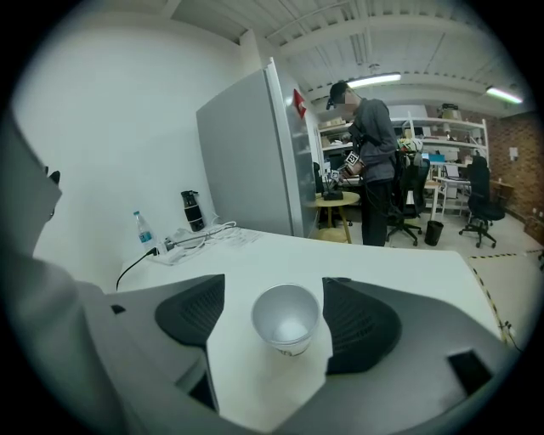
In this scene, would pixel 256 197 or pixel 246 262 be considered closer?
pixel 246 262

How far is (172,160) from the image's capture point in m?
0.640

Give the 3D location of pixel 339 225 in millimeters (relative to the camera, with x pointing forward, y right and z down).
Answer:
(2054, 1168, 190)

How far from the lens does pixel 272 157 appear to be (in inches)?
20.40

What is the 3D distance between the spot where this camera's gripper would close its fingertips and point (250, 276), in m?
0.243

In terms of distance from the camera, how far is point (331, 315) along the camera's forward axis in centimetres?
6.9

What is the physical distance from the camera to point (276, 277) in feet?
0.987

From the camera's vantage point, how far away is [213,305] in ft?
0.231

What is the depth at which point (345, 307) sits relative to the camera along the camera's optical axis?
60 millimetres

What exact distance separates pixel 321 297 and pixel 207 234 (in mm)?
542

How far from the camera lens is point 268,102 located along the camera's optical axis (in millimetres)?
436

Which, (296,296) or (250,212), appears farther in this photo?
(250,212)

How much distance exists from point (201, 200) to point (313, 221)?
2.464 ft

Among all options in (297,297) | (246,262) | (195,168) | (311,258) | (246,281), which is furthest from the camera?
(195,168)

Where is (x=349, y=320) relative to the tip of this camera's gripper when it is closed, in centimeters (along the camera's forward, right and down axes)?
(-5.3, 5.1, 0.7)

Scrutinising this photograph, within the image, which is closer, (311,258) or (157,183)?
(311,258)

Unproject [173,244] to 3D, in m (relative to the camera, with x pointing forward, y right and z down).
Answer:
(0.483, -0.433, 0.132)

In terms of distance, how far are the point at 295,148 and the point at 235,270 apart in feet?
1.647

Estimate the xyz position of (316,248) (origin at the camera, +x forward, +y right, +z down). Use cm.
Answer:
(38.5, 14.2, 10.7)

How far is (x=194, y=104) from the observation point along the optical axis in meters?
0.673

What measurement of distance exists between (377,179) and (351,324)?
3.401 ft

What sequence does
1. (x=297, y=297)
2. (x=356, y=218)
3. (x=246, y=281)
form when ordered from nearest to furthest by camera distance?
(x=297, y=297) < (x=246, y=281) < (x=356, y=218)

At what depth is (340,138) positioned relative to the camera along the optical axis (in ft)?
8.767

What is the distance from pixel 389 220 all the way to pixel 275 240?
2.390 meters

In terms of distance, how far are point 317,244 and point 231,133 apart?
628mm

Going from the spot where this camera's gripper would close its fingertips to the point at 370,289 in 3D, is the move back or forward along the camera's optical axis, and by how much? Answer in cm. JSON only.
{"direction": "back", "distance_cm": 5.3}

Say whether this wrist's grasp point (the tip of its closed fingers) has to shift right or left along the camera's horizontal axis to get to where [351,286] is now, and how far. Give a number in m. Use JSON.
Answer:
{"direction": "right", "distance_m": 0.053}
